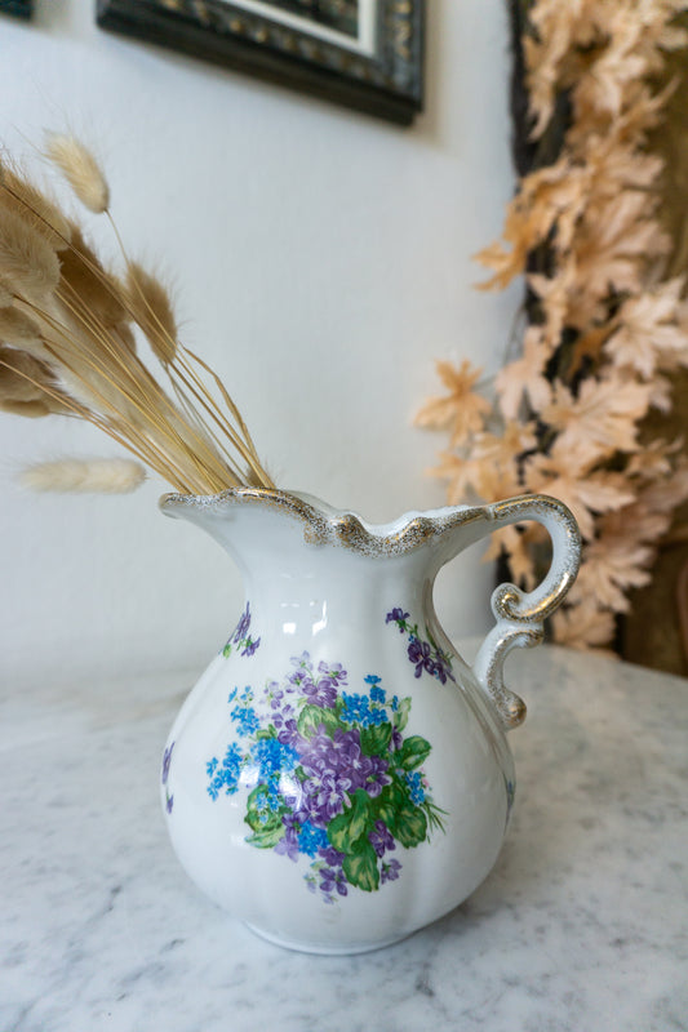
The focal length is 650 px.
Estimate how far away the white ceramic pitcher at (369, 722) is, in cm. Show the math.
Edges: (310, 497), (310, 952)
Real size: about 21.9 cm
Apparent size = 952 - 497 = 455 px
Distance from the camera = focal length * real size / apparent size = 650 * 21.9 / 455 = 31.3 cm
